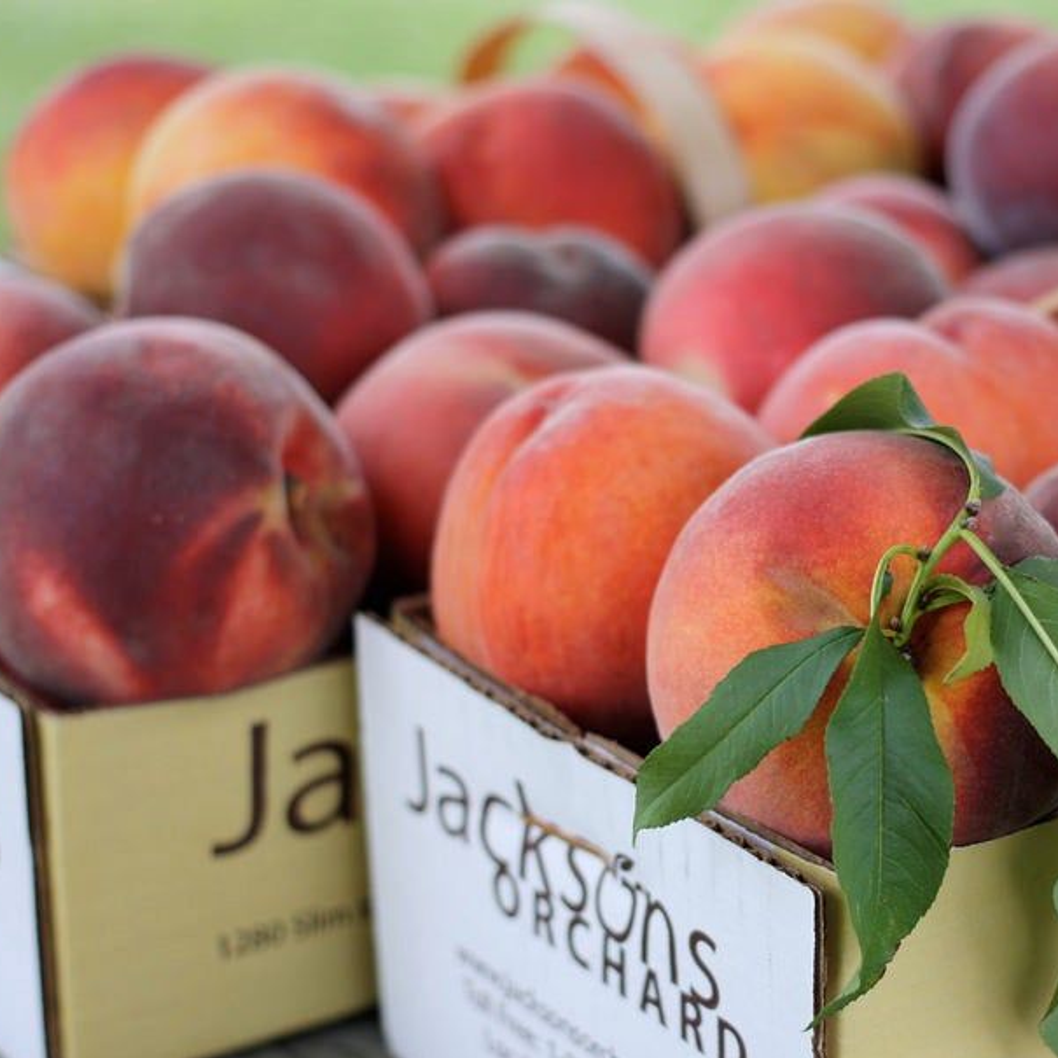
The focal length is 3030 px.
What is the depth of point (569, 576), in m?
0.600
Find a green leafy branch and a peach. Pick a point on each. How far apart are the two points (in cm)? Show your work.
Green leafy branch: pixel (904, 740), depth ≈ 50.0 cm
Peach: pixel (828, 586), depth ≈ 52.1 cm
Difference in the image plane ≈ 2.8 cm
Depth difference = 52.1 − 50.0 = 2.1 cm
Total distance = √(difference in the image plane² + depth difference²) = √(2.8² + 2.1²) = 3.5 cm
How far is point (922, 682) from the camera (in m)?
0.519
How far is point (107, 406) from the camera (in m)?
0.632
